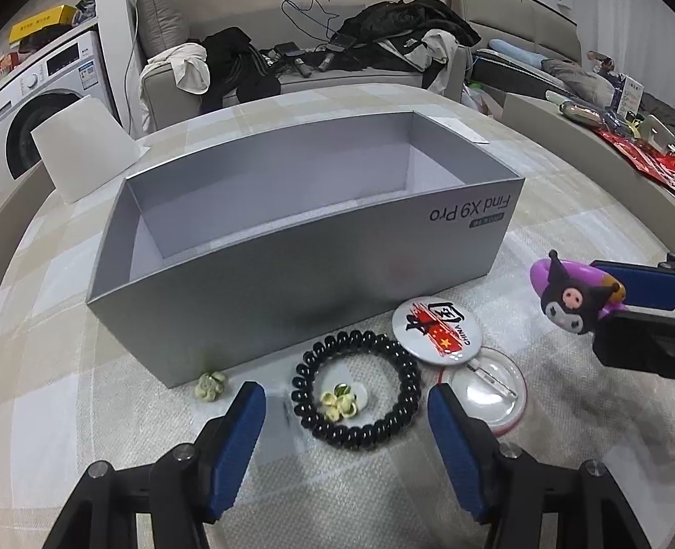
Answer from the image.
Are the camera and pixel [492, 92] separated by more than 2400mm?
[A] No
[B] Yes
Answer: A
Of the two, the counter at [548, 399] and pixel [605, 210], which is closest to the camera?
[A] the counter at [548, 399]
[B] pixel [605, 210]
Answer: A
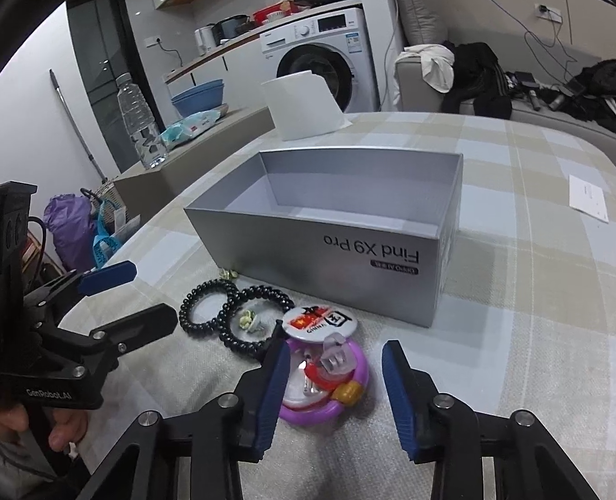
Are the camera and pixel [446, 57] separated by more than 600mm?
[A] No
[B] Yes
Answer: B
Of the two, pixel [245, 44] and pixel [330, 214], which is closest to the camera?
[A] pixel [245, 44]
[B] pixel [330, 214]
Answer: B
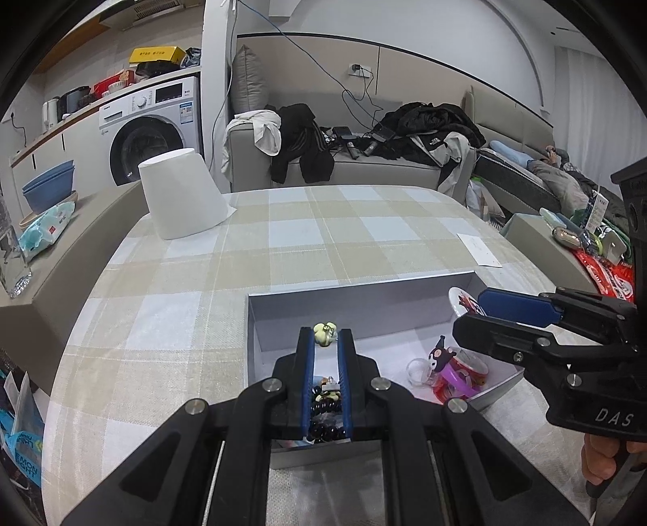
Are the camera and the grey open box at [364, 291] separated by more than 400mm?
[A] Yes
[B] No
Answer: B
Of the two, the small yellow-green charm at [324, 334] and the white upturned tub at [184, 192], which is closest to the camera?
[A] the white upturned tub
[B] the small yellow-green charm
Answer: B
